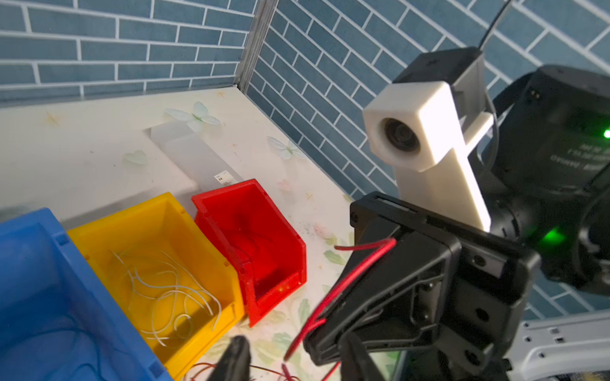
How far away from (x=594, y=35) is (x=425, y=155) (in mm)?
544

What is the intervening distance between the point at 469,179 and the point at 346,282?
7.5 cm

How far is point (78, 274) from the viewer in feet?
0.678

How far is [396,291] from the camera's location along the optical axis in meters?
0.130

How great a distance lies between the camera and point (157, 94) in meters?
0.596

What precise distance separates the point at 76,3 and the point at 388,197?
532 mm

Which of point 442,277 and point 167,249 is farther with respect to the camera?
point 167,249

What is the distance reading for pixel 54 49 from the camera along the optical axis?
0.399m

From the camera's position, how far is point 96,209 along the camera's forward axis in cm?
35.0

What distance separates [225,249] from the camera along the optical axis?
0.323 meters

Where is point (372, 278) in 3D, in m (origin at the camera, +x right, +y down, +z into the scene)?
(0.035, 0.043, 0.134)

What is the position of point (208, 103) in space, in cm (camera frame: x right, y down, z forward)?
(-24.4, -20.4, 63.9)

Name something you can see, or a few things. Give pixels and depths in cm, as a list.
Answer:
- yellow bin [123,218]: 28.8 cm

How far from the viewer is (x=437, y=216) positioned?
0.151 meters

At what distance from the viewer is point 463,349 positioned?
0.132 m

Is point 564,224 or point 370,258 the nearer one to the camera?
point 370,258

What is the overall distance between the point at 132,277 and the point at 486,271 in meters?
0.368

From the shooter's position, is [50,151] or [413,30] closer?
[50,151]
